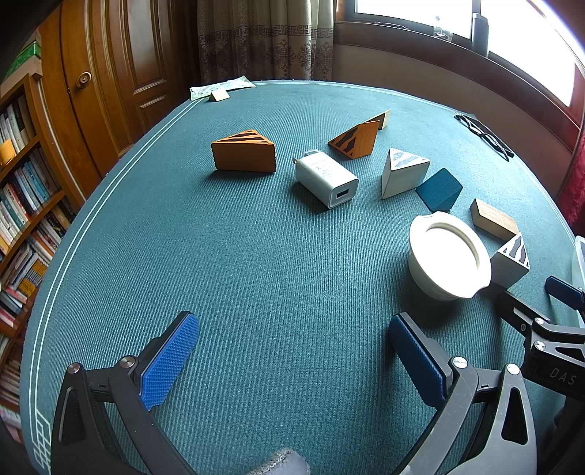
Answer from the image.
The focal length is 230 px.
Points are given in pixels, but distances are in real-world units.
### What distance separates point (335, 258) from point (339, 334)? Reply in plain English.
Approximately 48 mm.

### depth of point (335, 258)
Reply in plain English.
That's 137 mm.

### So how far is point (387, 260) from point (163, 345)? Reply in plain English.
I get 133 mm.

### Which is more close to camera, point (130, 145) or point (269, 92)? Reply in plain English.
Pretty sure it's point (269, 92).

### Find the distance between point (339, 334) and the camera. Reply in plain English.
Somewhere near 108 mm.

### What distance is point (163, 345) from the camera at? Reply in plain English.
Somewhere near 77 mm.

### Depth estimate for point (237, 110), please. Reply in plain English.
It's roughly 303 mm from the lens.

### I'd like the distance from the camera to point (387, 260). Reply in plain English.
Depth: 136 mm.

